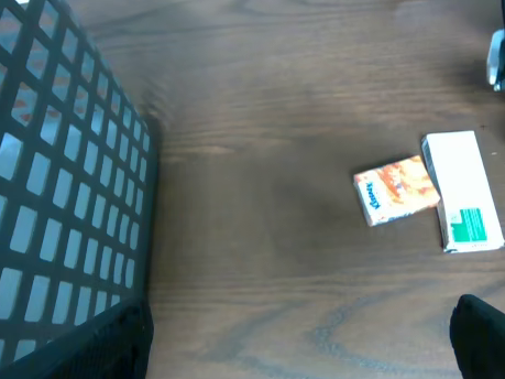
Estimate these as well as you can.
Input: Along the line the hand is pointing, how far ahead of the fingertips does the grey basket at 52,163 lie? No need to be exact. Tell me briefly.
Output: 6 inches ahead.
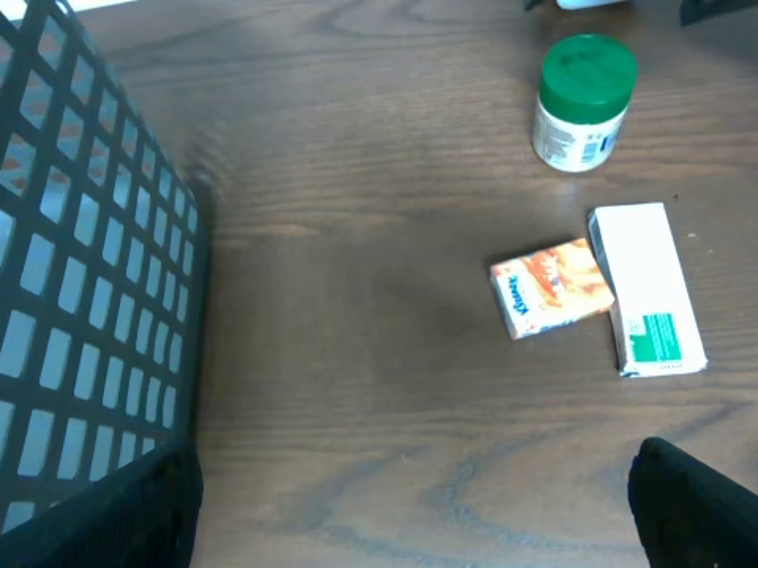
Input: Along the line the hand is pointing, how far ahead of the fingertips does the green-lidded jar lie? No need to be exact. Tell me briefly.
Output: 13 inches ahead.
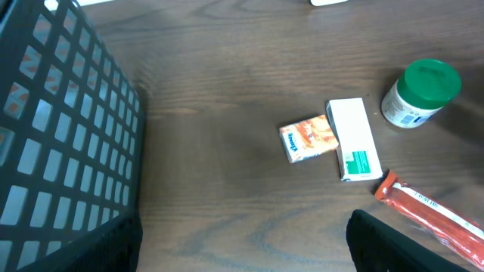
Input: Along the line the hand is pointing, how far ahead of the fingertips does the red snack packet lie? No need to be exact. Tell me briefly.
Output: 6 inches ahead.
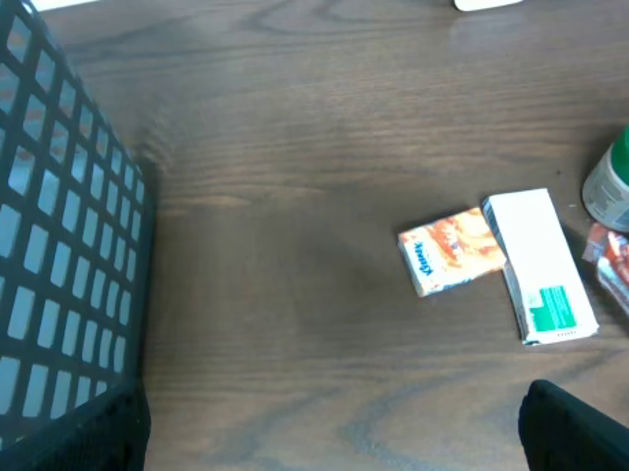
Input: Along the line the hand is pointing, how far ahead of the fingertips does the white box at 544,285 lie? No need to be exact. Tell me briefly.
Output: 9 inches ahead.
